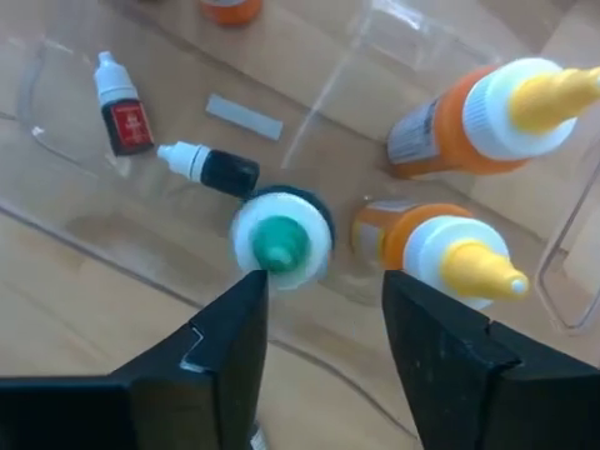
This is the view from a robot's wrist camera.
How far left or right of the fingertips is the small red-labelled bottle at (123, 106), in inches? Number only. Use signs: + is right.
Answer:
-3.6
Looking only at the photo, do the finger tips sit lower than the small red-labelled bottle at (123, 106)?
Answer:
yes
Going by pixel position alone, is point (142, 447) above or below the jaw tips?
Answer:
below
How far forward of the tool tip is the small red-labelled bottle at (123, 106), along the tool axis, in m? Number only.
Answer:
0.097
